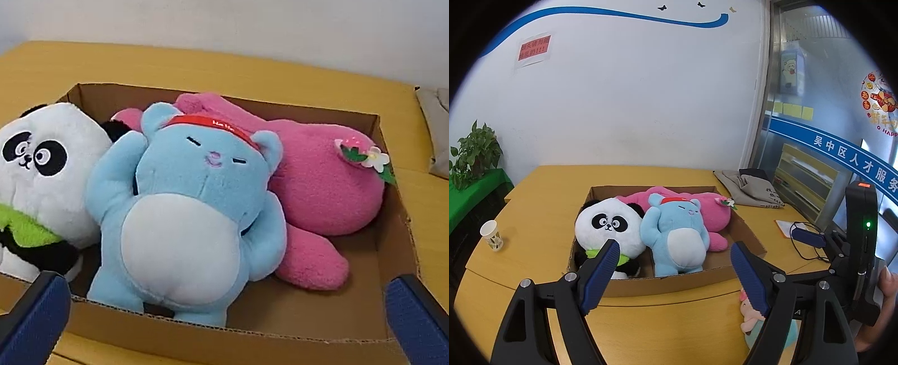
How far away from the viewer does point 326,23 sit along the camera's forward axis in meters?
0.819

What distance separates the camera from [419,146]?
0.612 metres

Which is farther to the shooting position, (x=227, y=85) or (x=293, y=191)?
(x=227, y=85)

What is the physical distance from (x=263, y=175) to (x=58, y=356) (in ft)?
0.816

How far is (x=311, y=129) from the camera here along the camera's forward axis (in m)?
0.397

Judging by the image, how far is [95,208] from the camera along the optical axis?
12.22 inches

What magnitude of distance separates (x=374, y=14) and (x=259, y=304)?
73.0cm

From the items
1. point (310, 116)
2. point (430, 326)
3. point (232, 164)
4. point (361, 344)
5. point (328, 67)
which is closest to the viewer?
point (430, 326)

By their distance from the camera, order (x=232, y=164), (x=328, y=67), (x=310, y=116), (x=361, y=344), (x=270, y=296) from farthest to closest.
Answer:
1. (x=328, y=67)
2. (x=310, y=116)
3. (x=270, y=296)
4. (x=232, y=164)
5. (x=361, y=344)

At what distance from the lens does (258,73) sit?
823 mm

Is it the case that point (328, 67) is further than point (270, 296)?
Yes

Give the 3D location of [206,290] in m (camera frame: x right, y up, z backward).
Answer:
(-0.014, -0.083, -0.286)

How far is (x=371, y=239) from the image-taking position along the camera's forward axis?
42.8 centimetres

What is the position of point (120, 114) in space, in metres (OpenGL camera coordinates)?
(-0.144, 0.092, -0.506)

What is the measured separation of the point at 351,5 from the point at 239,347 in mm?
789

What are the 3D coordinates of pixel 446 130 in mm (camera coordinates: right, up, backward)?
(400, 89, -599)

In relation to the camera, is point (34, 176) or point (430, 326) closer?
point (430, 326)

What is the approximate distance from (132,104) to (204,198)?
0.304 metres

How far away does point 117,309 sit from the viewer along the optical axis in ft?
0.836

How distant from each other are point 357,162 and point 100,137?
24.6 centimetres

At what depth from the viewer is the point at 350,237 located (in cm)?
43.0

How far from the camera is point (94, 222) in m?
0.328

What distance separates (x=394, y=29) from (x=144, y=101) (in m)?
0.626
